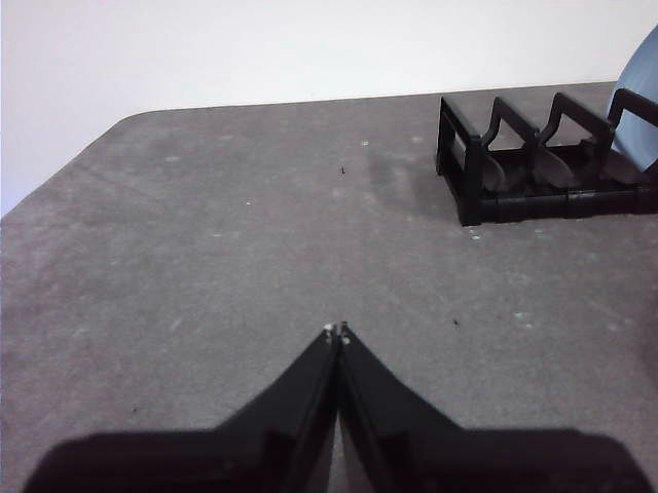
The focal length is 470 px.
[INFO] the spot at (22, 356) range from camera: 30.3 cm
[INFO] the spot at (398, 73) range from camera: 74.5 cm
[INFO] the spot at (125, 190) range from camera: 51.1 cm
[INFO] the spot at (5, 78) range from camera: 72.5 cm
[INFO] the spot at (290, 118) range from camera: 69.1 cm
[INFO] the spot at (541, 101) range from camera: 68.5 cm
